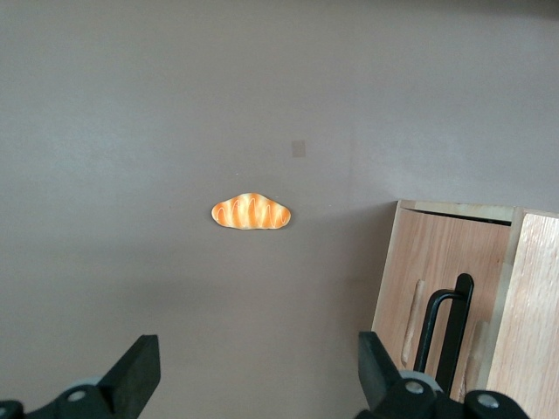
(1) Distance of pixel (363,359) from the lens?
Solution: The camera sees pixel (363,359) at a depth of 0.136 meters.
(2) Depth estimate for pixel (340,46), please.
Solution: In this image, the depth of pixel (340,46) is roughly 0.594 meters.
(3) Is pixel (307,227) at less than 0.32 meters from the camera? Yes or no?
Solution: no
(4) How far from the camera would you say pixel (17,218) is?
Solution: The distance between the lens and pixel (17,218) is 0.615 meters.
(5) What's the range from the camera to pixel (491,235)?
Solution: From where the picture was taken, pixel (491,235) is about 0.328 meters away.
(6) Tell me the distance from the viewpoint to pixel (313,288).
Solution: Looking through the camera, pixel (313,288) is about 0.622 meters away.
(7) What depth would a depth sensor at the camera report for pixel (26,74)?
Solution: The range from the camera to pixel (26,74) is 0.598 meters.
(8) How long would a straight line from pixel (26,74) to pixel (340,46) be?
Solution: The estimated distance from pixel (340,46) to pixel (26,74) is 0.557 meters.
